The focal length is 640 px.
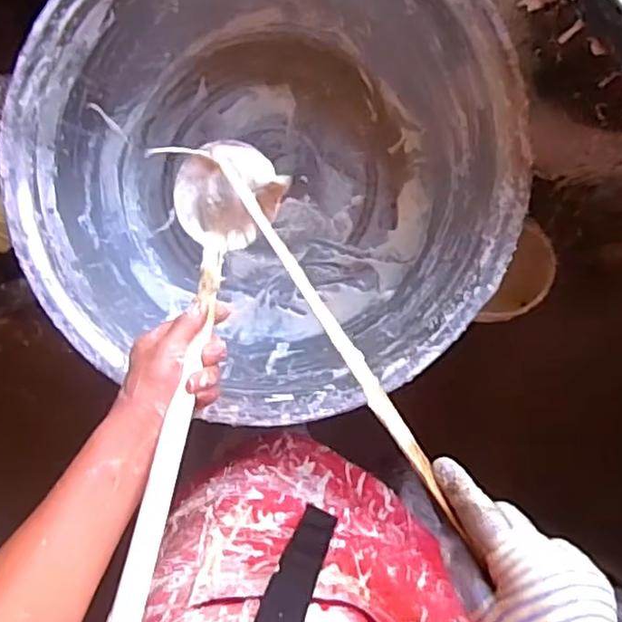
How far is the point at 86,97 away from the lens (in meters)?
0.730

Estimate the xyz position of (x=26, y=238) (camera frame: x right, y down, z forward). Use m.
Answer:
(-0.306, -0.077, 0.658)

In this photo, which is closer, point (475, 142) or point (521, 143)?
point (521, 143)

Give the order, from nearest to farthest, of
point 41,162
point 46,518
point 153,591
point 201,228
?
point 46,518
point 153,591
point 201,228
point 41,162

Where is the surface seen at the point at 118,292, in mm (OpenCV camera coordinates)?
(-233, -21, 748)

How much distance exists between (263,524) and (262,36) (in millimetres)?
577

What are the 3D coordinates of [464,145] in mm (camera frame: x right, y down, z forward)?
(160, -176, 723)

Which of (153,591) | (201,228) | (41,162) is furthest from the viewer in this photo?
(41,162)

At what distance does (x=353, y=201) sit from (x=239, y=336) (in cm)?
21.7

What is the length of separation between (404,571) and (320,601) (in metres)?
0.194

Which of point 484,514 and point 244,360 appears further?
point 244,360

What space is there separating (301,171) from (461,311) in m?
0.287

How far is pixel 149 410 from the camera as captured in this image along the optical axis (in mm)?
457

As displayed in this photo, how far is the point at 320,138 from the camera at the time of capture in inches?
31.90

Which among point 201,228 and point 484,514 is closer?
point 484,514

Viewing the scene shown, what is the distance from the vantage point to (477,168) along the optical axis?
703 mm

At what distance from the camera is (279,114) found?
80.6 centimetres

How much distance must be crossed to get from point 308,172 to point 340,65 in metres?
0.131

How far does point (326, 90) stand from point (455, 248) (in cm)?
26.1

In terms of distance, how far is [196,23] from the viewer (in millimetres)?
776

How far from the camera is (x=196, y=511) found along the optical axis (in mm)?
614

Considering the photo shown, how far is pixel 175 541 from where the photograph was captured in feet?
1.861

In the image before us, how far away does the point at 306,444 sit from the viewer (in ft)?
2.615
